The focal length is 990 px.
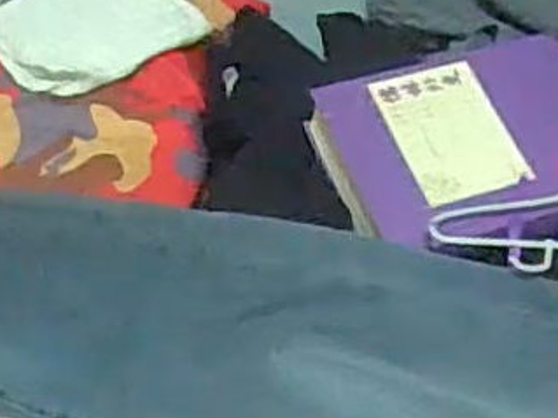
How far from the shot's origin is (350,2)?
0.841m

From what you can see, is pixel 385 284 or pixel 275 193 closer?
pixel 385 284

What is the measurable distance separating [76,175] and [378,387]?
0.850 feet

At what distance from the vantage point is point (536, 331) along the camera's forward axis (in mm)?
582

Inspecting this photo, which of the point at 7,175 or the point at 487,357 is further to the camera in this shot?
the point at 7,175

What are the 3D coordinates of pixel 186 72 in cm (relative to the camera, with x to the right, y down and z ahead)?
(-7.1, -10.4, 75.6)

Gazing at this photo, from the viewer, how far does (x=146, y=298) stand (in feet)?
2.113

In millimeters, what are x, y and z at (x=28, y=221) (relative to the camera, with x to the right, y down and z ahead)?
(-172, 8, 671)

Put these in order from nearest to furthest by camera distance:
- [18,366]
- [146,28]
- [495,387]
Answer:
[495,387], [18,366], [146,28]

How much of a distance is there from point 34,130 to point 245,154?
0.499ft

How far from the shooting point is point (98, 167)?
2.255 feet

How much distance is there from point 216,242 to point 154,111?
0.413 feet

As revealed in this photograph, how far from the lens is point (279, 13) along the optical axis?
0.870m

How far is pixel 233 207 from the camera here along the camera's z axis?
2.165 feet

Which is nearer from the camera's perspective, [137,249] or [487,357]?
[487,357]

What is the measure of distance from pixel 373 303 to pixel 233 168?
151 millimetres

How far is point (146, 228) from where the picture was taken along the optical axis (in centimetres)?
66.3

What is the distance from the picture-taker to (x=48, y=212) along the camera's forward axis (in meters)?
0.673

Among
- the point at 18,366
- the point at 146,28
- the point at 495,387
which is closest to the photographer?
the point at 495,387

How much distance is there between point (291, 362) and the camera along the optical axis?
0.594 m

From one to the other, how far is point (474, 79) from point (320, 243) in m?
0.171

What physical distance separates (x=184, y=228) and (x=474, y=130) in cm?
20.4

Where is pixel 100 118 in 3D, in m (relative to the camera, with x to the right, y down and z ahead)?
(-0.128, -0.065, 0.708)
